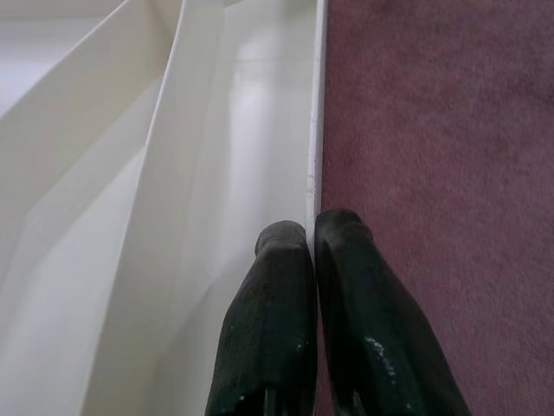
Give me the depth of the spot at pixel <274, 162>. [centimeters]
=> 17.0
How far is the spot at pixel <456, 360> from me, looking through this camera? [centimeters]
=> 11.8
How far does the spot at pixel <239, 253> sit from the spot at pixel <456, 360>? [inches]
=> 3.5
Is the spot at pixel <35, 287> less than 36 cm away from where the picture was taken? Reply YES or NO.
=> YES
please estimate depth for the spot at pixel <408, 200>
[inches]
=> 5.7
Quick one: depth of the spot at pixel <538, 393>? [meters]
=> 0.111
